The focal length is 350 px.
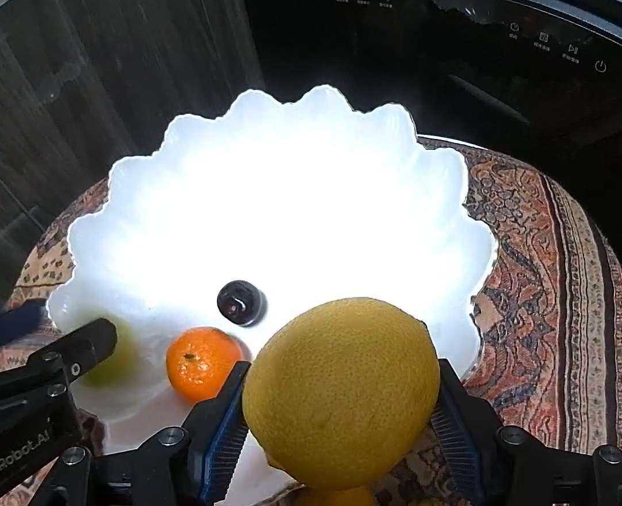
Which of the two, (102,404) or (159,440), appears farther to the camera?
(102,404)

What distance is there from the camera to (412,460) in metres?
0.168

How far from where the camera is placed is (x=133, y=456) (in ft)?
0.207

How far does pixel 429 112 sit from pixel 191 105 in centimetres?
34.3

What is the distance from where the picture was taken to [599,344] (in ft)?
0.571

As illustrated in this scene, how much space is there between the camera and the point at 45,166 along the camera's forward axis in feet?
1.134

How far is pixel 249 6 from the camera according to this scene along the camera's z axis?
0.402 meters

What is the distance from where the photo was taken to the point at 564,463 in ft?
0.182

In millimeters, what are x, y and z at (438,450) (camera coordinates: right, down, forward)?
(70, 111, 168)

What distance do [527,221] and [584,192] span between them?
13.8 centimetres

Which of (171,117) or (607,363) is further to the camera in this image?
(171,117)

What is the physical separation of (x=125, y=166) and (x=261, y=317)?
165 mm

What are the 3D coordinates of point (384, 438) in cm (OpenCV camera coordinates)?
(1.7, 4.4, 7.4)

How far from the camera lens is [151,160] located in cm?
26.2

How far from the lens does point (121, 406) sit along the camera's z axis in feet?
0.575

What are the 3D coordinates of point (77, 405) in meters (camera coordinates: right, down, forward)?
(-0.134, 0.082, 0.154)

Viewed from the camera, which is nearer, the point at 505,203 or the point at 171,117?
the point at 505,203

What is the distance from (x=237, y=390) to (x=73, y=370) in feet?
0.258

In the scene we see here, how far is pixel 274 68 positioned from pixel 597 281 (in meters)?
0.490

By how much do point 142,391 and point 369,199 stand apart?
0.202 metres

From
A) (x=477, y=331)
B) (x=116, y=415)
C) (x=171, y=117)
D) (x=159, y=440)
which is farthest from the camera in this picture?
(x=171, y=117)

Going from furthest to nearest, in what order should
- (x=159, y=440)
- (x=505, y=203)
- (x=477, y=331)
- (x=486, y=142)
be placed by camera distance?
(x=486, y=142), (x=505, y=203), (x=477, y=331), (x=159, y=440)

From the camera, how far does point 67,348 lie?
119 mm
